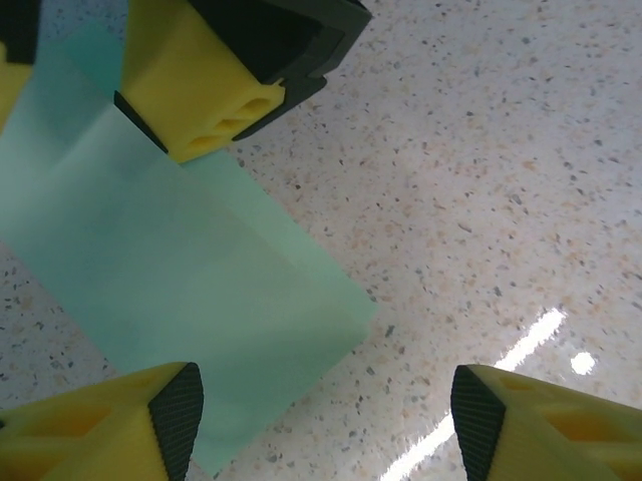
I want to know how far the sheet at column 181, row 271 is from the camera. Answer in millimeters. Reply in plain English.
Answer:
The sheet at column 181, row 271 lies at roughly 165 millimeters from the camera.
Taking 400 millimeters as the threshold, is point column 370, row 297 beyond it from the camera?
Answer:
Nope.
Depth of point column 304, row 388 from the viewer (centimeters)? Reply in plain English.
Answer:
The camera sees point column 304, row 388 at a depth of 15.7 centimeters.
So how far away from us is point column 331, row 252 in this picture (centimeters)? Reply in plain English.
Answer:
Point column 331, row 252 has a depth from the camera of 16.6 centimeters.
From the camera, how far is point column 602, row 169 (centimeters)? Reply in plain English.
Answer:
Looking through the camera, point column 602, row 169 is about 17.1 centimeters away.
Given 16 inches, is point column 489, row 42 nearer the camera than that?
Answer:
Yep.
